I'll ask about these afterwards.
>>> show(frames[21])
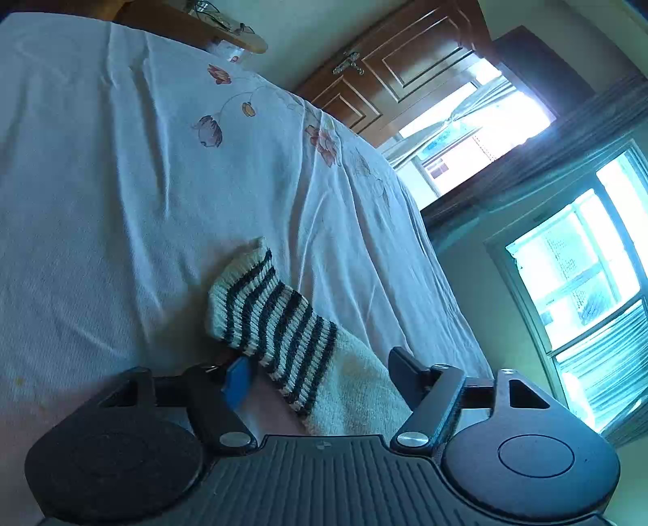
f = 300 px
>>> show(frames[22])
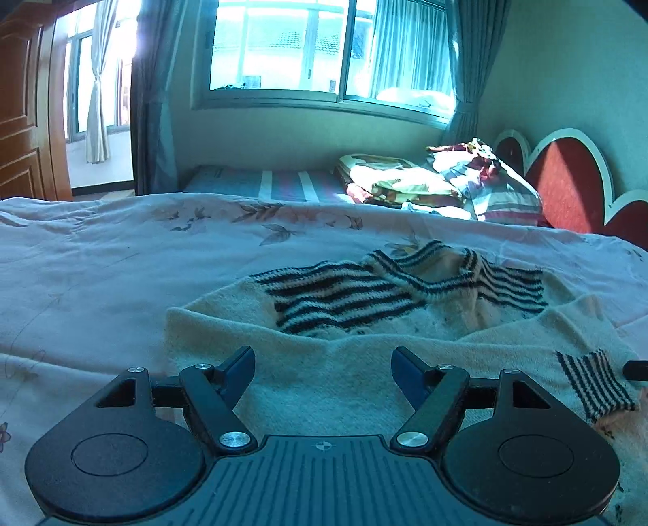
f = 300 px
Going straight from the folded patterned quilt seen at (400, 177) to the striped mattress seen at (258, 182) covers 28.2 in.
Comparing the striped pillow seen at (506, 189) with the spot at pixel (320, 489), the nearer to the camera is the spot at pixel (320, 489).
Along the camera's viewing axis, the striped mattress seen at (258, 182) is 58.8 in out.
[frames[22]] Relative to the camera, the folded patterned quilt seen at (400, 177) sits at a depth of 52.7 in.
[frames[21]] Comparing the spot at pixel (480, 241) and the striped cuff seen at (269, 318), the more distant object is the spot at pixel (480, 241).
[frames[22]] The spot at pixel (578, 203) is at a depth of 46.2 in.
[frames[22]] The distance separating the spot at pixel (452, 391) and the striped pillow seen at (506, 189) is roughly 59.6 in.
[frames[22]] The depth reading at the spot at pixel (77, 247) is 10.7 in.
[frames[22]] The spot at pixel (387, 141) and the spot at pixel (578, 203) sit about 49.3 in from each other.
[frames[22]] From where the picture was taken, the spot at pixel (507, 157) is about 67.2 in away.
